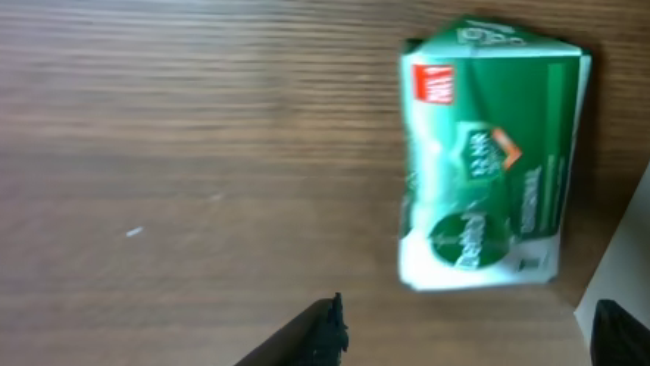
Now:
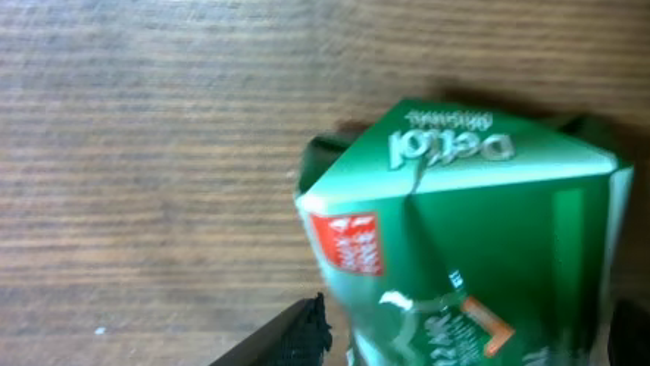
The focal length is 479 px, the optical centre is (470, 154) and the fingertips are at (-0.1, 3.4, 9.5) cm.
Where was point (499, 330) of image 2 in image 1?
[512, 151]
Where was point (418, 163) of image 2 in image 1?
[474, 43]
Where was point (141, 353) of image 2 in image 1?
[245, 216]
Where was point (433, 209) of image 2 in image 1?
[481, 68]
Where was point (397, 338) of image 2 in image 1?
[452, 151]
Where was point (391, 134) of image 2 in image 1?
[457, 28]
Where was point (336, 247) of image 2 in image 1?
[426, 85]
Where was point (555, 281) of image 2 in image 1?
[546, 122]
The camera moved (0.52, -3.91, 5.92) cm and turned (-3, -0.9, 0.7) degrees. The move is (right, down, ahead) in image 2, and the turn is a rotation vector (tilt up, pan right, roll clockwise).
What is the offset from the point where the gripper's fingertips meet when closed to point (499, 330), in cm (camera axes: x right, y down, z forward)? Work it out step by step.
Same point in image 1: (512, 151)
Lens distortion: small
With the camera's turn undone = (512, 151) rotated by (3, 0.9, -0.7) degrees = (519, 125)
Parallax in y = 125 − 330 = -205 px
Pixels from centre = 125 − 154 = -29 px
Depth = (focal length × move down − pixels from centre × move ahead) / parallax = (479 × (-3.91) − (-29) × 5.92) / (-205) = (-1872.89 − (-171.68)) / (-205) = -1701.21 / (-205) = 8.3 cm
Right of the camera = (x − centre x) × depth / focal length = (499 − 470) × 8.3 / 479 = 0.5 cm
Down from the camera = (y − centre y) × depth / focal length = (330 − 154) × 8.3 / 479 = 3.0 cm
From the fingertips = (right, down, depth) − fingertips = (0.5, 3.0, 8.3) − (-0.1, 3.4, 9.5) = (0.6, -0.4, -1.2) cm
Between the fingers? yes
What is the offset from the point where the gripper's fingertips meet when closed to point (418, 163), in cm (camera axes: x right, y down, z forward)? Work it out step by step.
Same point in image 1: (474, 43)
Lens distortion: small
With the camera's turn undone = (474, 43) rotated by (3, 0.9, -0.7) degrees = (480, 16)
Parallax in y = 16 − 163 = -147 px
Pixels from centre = 16 − 154 = -138 px
Depth = (focal length × move down − pixels from centre × move ahead) / parallax = (479 × (-3.91) − (-138) × 5.92) / (-147) = (-1872.89 − (-816.96)) / (-147) = -1055.93 / (-147) = 7.2 cm
Right of the camera = (x − centre x) × depth / focal length = (418 − 470) × 7.2 / 479 = -0.8 cm
Down from the camera = (y − centre y) × depth / focal length = (163 − 154) × 7.2 / 479 = 0.1 cm
From the fingertips = (right, down, depth) − fingertips = (-0.8, 0.1, 7.2) − (-0.1, 3.4, 9.5) = (-0.7, -3.3, -2.3) cm
Between the fingers? no
